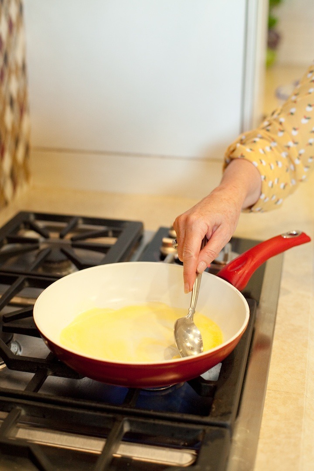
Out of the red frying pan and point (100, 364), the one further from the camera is the red frying pan.
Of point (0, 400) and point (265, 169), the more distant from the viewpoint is point (265, 169).
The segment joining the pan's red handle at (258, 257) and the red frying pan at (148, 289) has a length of 14 cm.
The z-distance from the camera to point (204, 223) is 95 cm.
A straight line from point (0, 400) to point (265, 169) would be 49 cm long.
